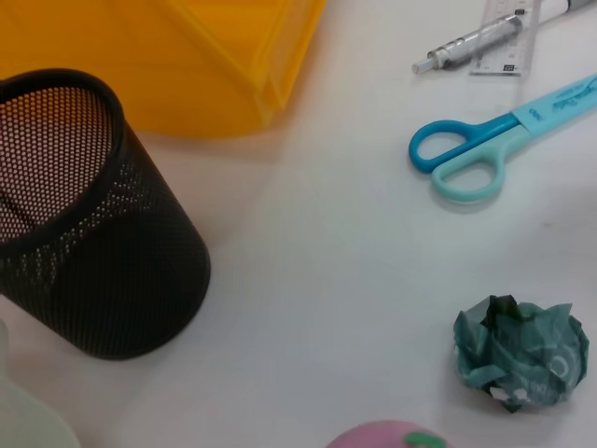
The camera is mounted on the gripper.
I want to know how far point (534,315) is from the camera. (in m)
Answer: 0.21
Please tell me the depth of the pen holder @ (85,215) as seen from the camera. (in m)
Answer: 0.19
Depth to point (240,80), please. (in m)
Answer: 0.26
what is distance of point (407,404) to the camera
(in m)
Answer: 0.23
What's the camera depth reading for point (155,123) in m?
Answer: 0.33
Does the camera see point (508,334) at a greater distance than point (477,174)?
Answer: No.
